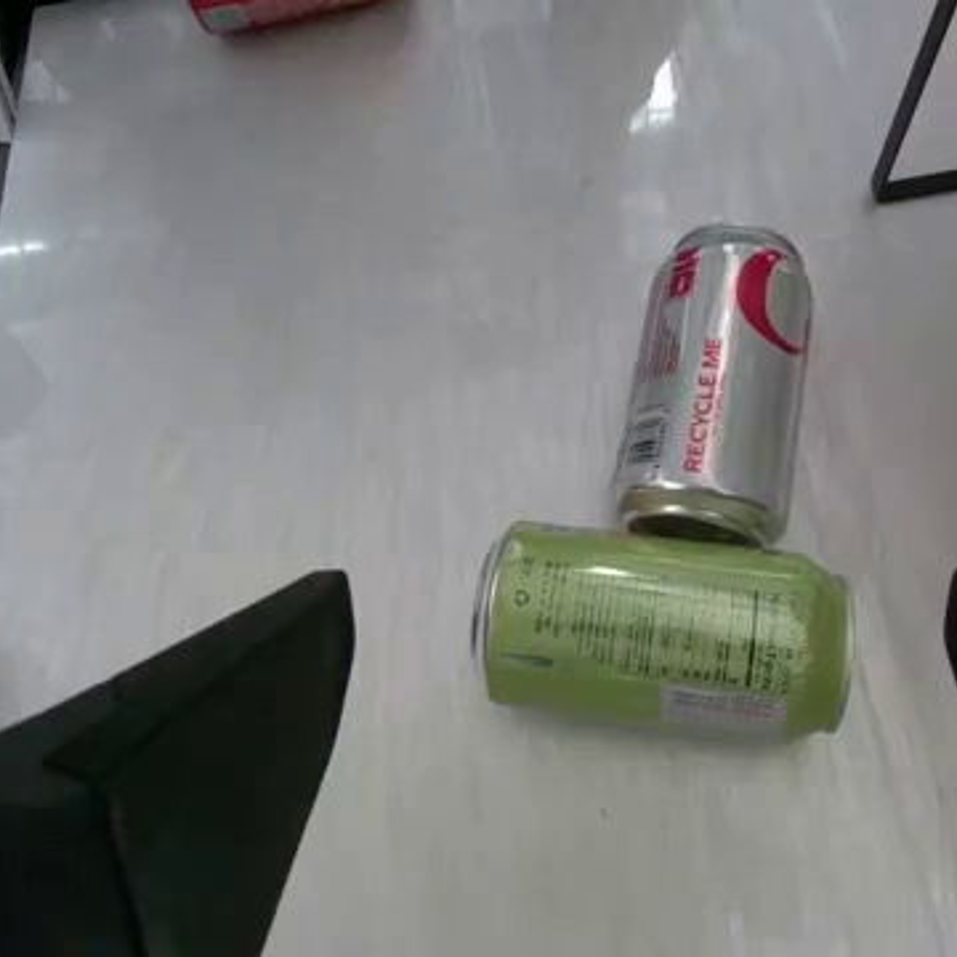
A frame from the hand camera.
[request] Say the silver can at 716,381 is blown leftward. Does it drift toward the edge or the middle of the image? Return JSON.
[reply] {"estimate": "the middle"}
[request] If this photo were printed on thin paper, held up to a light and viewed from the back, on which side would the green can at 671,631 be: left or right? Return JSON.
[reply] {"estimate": "left"}
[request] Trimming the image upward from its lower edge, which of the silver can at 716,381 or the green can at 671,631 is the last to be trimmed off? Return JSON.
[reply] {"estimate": "the silver can"}
